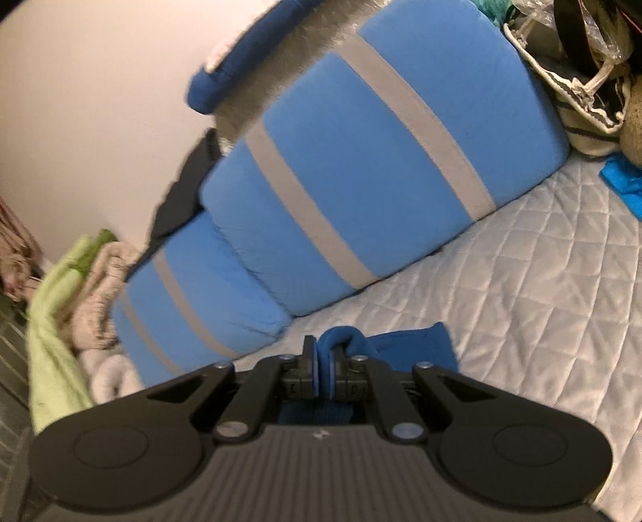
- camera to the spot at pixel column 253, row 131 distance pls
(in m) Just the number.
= 0.459
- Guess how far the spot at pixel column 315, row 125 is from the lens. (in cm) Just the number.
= 39.7
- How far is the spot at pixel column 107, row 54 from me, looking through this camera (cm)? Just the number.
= 56.9
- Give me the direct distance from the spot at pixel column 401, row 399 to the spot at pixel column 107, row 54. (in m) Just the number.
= 1.101
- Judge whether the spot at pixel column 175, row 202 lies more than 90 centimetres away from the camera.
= Nope
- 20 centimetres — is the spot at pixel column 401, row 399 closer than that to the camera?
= Yep
